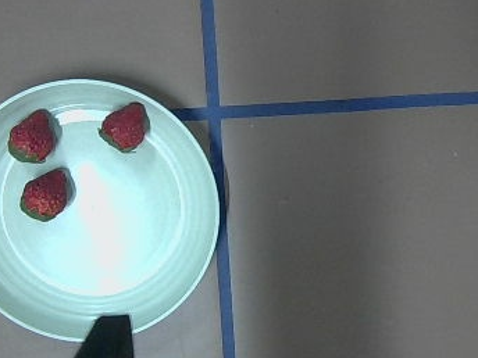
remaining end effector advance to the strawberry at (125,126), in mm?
307 mm

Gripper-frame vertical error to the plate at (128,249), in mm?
91 mm down

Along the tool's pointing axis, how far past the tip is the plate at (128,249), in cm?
32.3 cm

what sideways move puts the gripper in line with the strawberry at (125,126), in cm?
12.9 cm to the left

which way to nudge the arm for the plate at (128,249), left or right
Left

